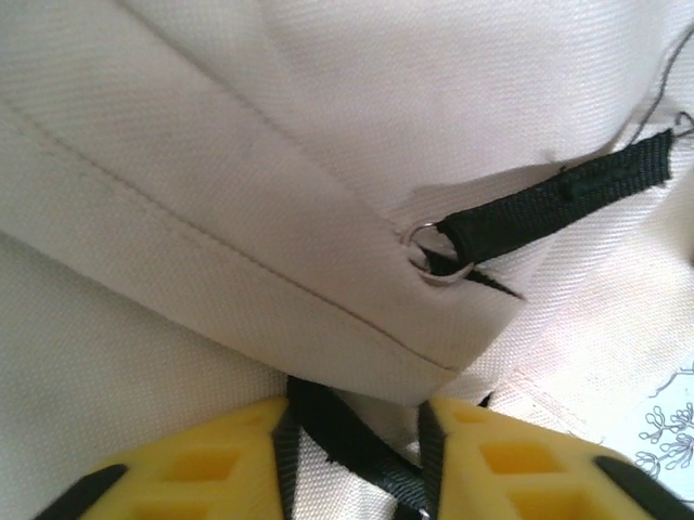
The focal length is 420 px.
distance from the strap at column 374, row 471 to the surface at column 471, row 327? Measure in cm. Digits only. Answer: 4.1
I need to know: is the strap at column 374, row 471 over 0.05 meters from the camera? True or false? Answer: true
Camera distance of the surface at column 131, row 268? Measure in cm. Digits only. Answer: 6.6
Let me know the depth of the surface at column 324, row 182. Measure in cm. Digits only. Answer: 7.4
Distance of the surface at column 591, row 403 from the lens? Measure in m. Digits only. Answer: 0.134
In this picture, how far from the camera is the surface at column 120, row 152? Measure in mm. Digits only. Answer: 60
